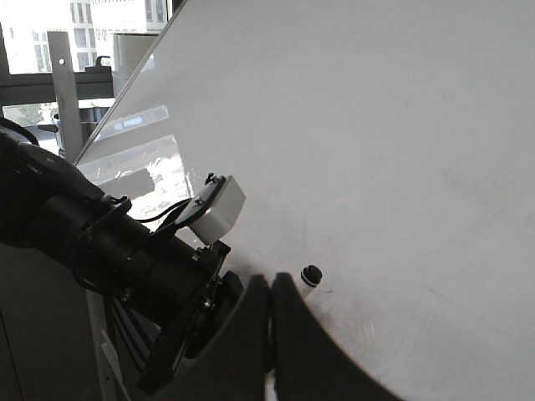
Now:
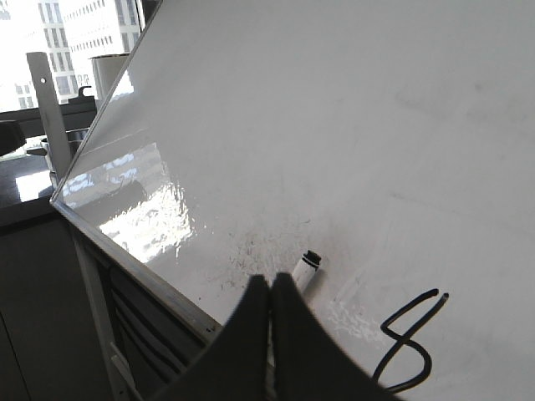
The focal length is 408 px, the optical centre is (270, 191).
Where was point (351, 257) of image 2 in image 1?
[375, 349]
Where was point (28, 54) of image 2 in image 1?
[48, 34]
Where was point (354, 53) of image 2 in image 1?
[401, 109]
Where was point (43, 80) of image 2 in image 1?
[61, 61]
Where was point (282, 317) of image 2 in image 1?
on the gripper
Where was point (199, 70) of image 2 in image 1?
[227, 81]
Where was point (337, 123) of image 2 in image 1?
[374, 185]
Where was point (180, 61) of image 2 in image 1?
[207, 65]
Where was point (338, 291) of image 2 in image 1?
hidden
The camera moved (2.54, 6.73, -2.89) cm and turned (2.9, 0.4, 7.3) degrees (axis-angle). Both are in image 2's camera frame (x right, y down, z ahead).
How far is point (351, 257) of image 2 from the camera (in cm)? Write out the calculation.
Match in image 1: (375, 349)
Lens distortion: small
Without the rotation = (375, 349) rotated by (-2.9, -0.4, -7.3) degrees = (395, 358)
Disparity in y = 358 - 257 = 101 px
Pixels from centre = 358 - 191 = 167 px
Depth = (focal length * move down - pixels from centre * move ahead) / disparity = (408 * 6.73 - 167 * (-2.89)) / 101 = (2745.84 - (-482.63)) / 101 = 3228.47 / 101 = 32.0 cm
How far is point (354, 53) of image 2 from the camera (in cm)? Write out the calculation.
Match in image 1: (401, 109)
Lens distortion: small
Without the rotation = (401, 109) rotated by (-2.9, -0.4, -7.3) degrees = (387, 115)
Disparity in y = 115 - 53 = 62 px
Pixels from centre = 115 - 191 = -76 px
Depth = (focal length * move down - pixels from centre * move ahead) / disparity = (408 * 6.73 - (-76) * (-2.89)) / 62 = (2745.84 - 219.64) / 62 = 2526.2 / 62 = 40.7 cm
